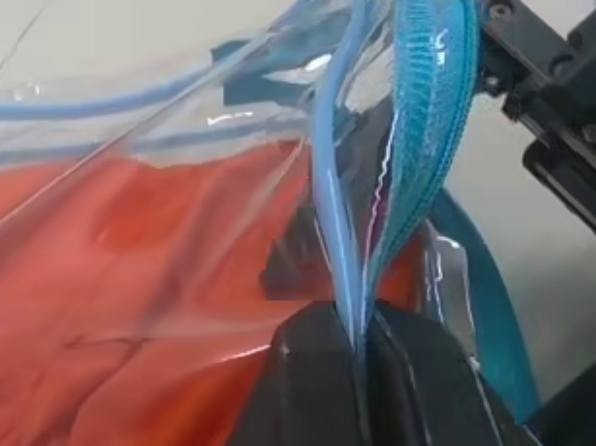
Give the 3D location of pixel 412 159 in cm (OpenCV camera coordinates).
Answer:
(1.5, -0.8, 10.6)

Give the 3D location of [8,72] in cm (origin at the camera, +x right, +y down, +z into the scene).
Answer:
(-13.7, -7.1, 36.1)

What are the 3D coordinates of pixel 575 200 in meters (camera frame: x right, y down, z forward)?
(0.061, -0.005, 0.172)

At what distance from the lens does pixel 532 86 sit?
163 mm

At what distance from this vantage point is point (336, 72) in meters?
0.125

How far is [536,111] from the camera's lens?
16.5 centimetres

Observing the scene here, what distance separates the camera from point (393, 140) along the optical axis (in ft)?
0.351

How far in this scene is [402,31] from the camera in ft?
0.383

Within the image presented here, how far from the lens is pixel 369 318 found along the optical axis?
0.085 metres

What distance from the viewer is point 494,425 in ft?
0.223

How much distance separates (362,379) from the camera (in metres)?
0.075

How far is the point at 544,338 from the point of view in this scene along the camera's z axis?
8.04 inches
